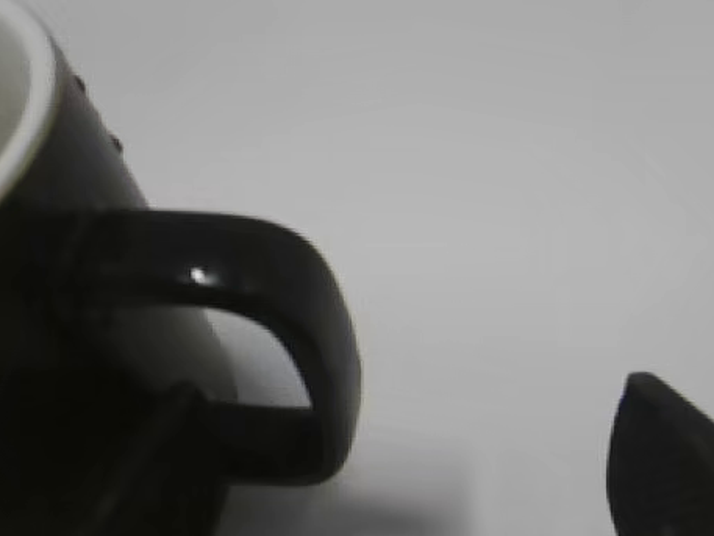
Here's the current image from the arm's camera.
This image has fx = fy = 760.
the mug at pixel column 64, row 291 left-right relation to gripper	left
